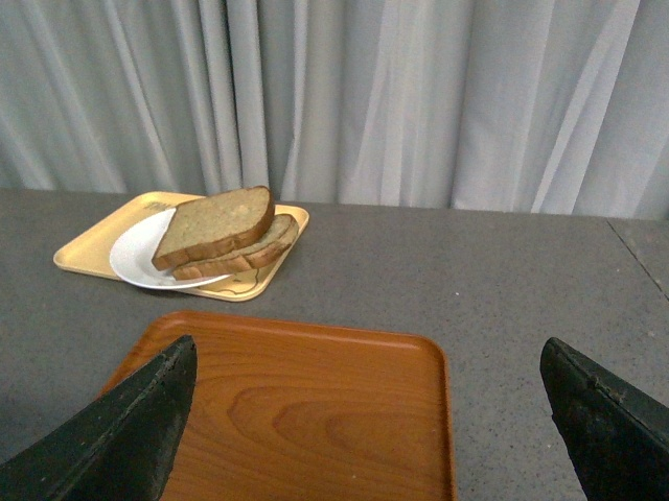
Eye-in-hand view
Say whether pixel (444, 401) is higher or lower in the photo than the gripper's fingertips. In the photo, pixel (444, 401) appears lower than the gripper's fingertips.
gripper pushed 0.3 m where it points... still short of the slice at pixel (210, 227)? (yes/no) Yes.
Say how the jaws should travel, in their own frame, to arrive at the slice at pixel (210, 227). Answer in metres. Move 0.155 m to the left, 0.145 m down and 0.362 m forward.
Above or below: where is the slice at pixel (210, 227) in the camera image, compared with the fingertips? The slice at pixel (210, 227) appears above the fingertips in the camera image.
